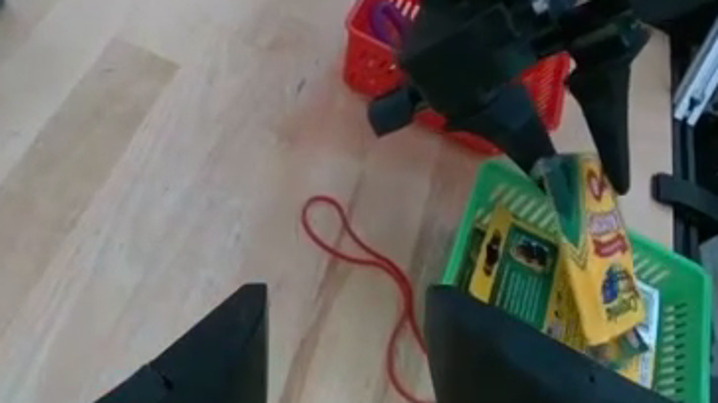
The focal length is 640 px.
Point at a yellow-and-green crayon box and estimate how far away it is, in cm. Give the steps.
Pixel: (594, 243)
Edges: (564, 155), (620, 334)
Apparent size = √((620 - 564)² + (334 - 155)²) = 188 px
True size ≈ 9.9 cm
Depth = focal length × true size / apparent size = 640 × 9.9 / 188 = 33.7 cm
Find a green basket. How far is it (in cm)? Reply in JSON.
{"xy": [669, 273], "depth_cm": 37.7}
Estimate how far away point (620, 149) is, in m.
0.314
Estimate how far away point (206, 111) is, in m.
0.414
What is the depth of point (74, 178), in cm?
36.6
